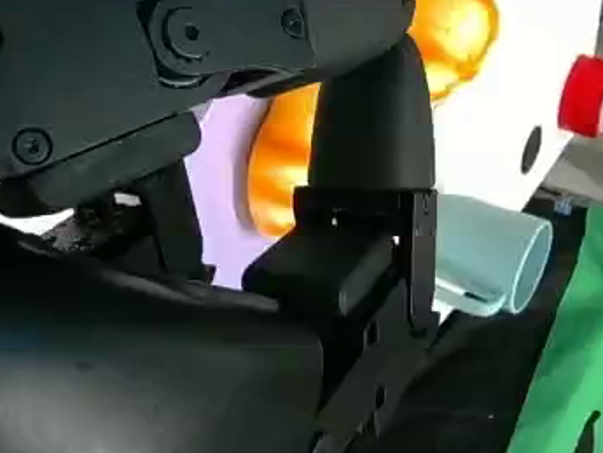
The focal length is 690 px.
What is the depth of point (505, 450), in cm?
92.0
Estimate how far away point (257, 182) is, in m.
0.336
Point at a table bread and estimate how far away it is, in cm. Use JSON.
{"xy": [453, 25], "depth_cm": 43.0}
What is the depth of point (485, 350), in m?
1.014
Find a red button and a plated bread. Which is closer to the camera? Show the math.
Red button: pixel (589, 95), depth ≈ 79.4 cm
Plated bread: pixel (280, 165), depth ≈ 33.0 cm
Compare the depths: 33.0 < 79.4
Answer: plated bread
